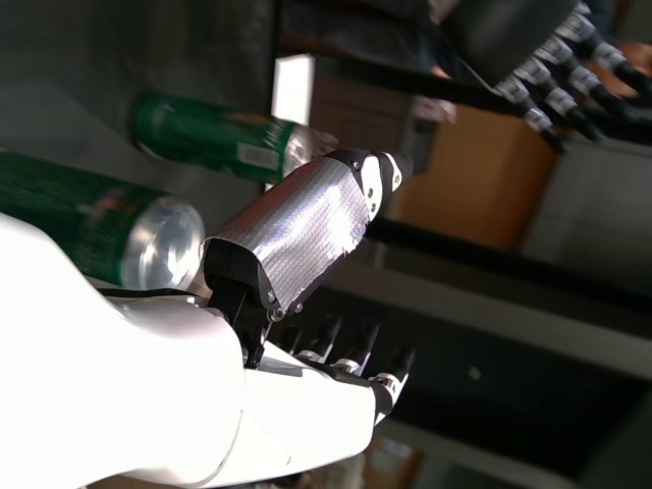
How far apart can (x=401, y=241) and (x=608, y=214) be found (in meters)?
1.942

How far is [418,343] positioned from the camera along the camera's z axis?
2.707 m

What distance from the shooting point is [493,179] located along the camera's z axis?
2483 mm

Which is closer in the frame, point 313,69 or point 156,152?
point 156,152

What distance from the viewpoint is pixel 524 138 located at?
7.565 ft

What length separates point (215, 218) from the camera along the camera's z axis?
0.486 meters

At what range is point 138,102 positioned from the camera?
30.9cm

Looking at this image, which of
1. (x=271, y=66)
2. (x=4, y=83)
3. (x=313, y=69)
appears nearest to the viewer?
(x=4, y=83)

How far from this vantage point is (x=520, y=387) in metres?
2.639

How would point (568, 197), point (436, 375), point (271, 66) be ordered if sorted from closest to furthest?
1. point (271, 66)
2. point (568, 197)
3. point (436, 375)

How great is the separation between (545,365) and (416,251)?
2.194 m

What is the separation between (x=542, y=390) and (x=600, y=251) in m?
0.984

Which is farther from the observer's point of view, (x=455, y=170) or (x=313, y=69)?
(x=455, y=170)

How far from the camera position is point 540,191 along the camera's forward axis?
240.9cm

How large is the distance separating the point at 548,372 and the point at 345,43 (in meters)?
2.278

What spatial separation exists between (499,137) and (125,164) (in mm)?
2414

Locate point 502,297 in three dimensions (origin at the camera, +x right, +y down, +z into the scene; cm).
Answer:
(100.5, 29.6, 231.4)

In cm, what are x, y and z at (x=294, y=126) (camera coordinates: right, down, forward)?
(-2.5, -8.8, 29.5)

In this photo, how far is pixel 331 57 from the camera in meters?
0.700

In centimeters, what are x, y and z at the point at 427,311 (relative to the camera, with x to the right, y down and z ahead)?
(61.7, 40.5, 252.5)

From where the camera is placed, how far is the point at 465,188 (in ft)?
8.416

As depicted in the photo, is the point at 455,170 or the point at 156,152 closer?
the point at 156,152

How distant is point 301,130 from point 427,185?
96.24 inches
